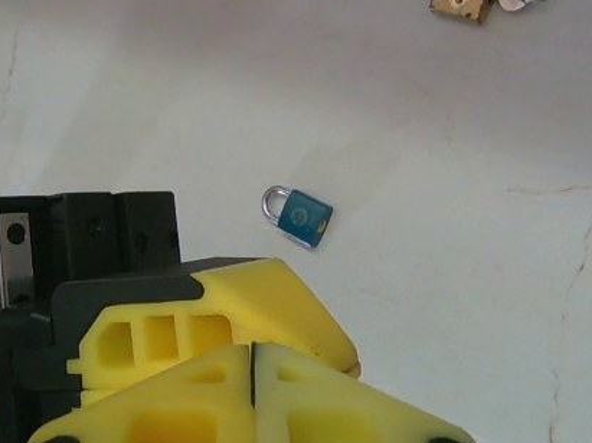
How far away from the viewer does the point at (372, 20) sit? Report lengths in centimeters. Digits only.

30.3

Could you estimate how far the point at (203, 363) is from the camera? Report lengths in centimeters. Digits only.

8.4

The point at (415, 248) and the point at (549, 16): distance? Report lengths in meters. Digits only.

0.125

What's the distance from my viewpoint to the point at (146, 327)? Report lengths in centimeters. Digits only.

13.1

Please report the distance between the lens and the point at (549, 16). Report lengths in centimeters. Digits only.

26.1

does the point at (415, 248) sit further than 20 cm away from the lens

yes

